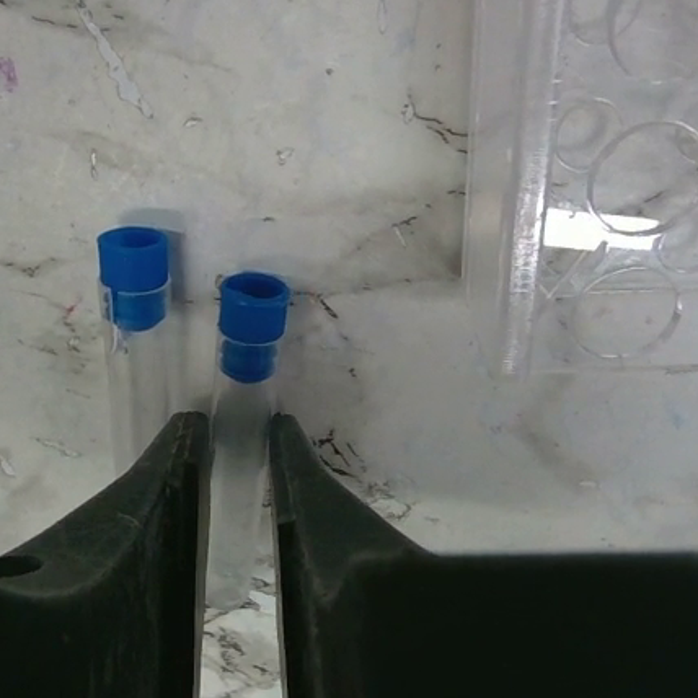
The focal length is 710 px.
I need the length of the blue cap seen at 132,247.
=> roughly 0.8 inches
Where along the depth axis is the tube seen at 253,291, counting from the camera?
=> roughly 5.3 inches
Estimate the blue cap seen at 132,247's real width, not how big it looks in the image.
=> roughly 0.5 inches
